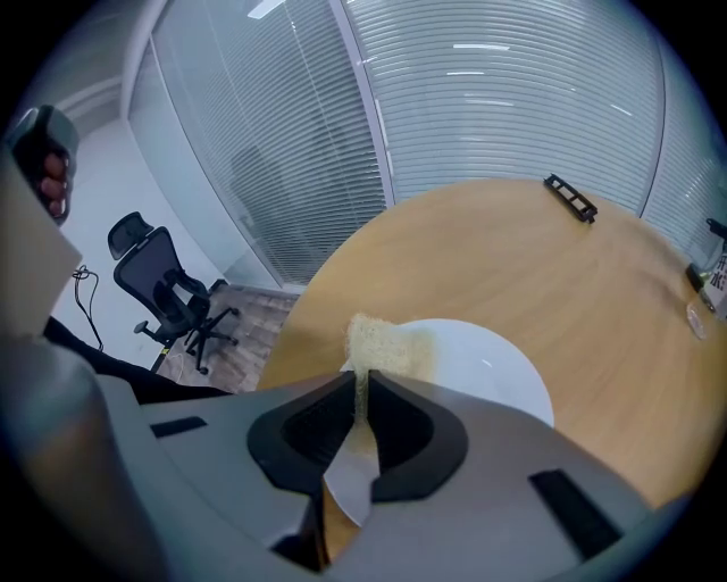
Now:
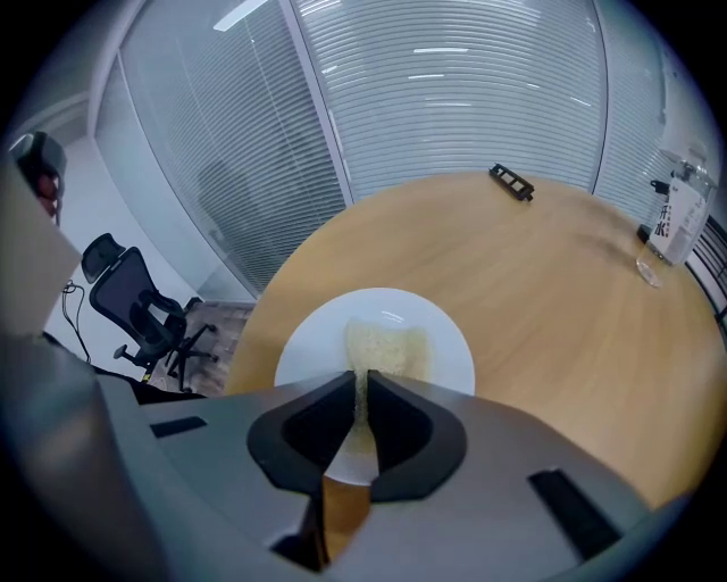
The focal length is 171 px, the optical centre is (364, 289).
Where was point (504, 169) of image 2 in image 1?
[561, 182]
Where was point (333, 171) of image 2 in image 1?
[374, 163]
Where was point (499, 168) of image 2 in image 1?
[555, 180]
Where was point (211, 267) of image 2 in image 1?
[239, 252]
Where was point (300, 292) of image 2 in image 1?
[347, 307]
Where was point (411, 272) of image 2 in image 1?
[487, 300]
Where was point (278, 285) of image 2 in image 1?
[318, 293]
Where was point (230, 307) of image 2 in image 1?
[254, 292]
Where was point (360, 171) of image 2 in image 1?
[404, 166]
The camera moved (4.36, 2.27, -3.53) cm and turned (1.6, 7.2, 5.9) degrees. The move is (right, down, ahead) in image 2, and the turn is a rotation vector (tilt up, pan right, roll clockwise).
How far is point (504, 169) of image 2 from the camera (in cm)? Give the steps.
Same point in image 1: (561, 182)
Lens distortion: too large to triangulate
Depth ≈ 33.5 cm
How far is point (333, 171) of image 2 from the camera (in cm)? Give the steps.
Same point in image 1: (374, 163)
Lens distortion: too large to triangulate
Depth ≈ 57.2 cm
